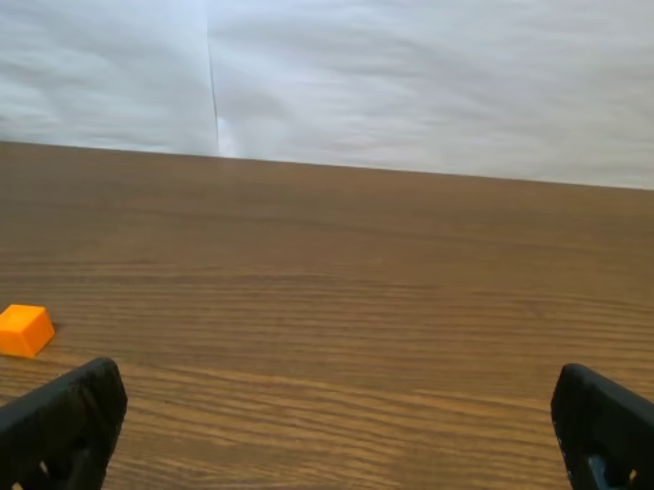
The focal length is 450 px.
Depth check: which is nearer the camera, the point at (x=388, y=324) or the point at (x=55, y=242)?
The point at (x=388, y=324).
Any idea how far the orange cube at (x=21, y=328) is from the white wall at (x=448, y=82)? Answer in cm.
Roughly 51.4 cm.
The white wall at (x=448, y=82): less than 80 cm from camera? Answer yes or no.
Yes.
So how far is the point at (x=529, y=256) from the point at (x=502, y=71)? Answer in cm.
Roughly 24.2 cm.
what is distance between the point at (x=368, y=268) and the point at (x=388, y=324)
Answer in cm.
Roughly 7.9 cm.
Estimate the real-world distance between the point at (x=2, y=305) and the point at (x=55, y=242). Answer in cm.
Roughly 9.7 cm.
